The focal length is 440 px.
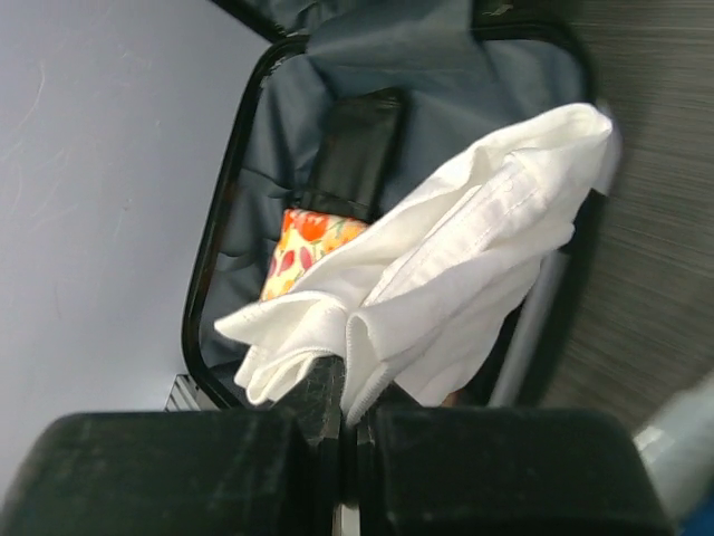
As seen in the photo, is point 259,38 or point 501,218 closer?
point 501,218

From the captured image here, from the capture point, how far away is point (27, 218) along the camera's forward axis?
545 mm

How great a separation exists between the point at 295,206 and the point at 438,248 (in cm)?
42.7

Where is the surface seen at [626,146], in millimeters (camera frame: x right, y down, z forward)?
(210, -95, 338)

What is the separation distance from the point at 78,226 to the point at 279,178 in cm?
29.4

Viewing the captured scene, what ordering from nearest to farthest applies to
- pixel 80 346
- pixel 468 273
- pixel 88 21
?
pixel 468 273, pixel 88 21, pixel 80 346

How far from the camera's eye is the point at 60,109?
513mm

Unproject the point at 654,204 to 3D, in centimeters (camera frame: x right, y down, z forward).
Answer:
(22.1, -4.7, 32.4)

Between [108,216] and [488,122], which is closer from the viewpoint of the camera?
[488,122]

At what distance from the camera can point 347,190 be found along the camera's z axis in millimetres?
479

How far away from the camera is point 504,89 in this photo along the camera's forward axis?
38.7 cm

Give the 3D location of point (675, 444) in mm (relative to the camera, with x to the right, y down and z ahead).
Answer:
(167, 93, 227)

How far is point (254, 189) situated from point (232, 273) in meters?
0.111

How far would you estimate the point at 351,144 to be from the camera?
482mm

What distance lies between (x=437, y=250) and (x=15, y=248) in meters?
0.626

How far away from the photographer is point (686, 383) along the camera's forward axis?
11.90 inches

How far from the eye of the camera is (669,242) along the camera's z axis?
315 mm

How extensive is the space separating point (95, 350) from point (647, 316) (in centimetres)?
74.5

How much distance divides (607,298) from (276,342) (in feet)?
0.982

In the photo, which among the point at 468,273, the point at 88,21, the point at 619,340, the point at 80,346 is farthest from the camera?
the point at 80,346

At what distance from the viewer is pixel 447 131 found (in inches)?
16.64

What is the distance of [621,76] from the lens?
0.345 metres

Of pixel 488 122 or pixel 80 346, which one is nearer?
pixel 488 122
